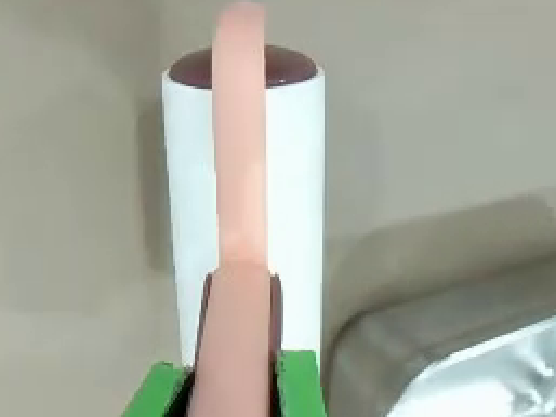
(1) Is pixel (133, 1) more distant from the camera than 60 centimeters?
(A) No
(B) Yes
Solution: A
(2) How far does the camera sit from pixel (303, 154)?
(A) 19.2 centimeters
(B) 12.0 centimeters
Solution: A
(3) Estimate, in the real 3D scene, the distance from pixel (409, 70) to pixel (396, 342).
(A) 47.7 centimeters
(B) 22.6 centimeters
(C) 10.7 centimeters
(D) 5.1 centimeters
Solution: C
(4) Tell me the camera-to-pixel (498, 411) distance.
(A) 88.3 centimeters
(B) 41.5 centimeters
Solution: B
